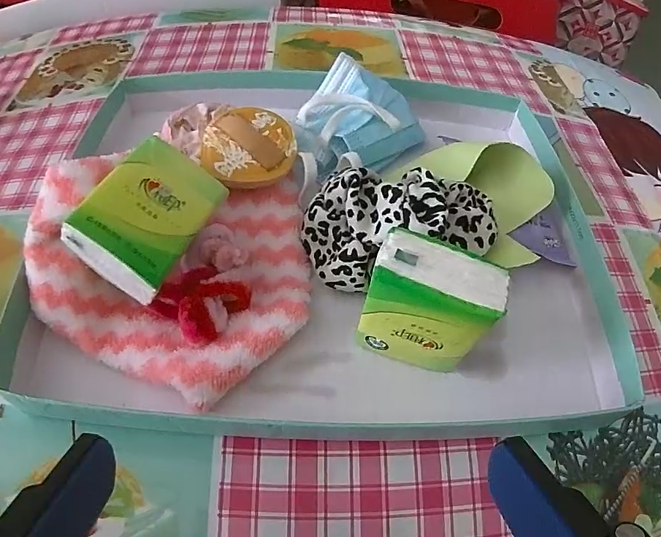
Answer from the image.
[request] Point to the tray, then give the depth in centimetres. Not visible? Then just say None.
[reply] <567, 416>, 15.8 centimetres
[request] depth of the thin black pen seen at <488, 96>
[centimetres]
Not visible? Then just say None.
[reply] None
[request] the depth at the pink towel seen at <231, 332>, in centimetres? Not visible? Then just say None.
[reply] 18.1 centimetres
